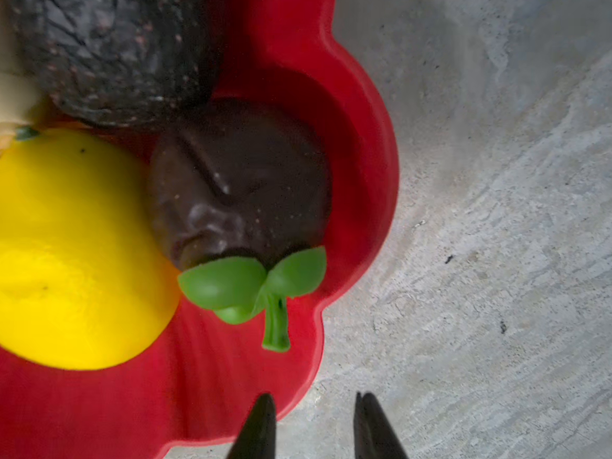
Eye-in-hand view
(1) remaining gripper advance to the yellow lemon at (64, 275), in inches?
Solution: 1.0 in forward.
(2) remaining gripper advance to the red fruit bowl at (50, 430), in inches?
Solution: 1.5 in forward.
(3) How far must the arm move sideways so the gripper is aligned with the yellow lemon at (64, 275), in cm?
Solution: 7.5 cm left or so.
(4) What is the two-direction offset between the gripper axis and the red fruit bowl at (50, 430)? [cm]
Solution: Move 11.7 cm left and 6.5 cm down.
